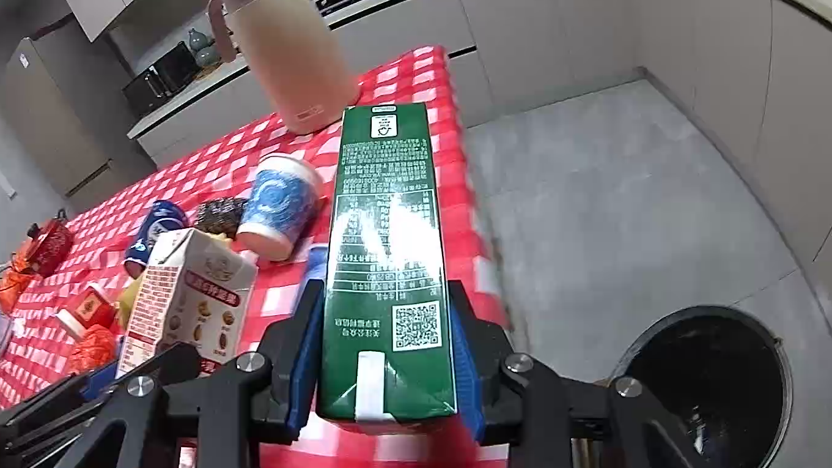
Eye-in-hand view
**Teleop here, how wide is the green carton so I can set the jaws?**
Around 3.5 cm

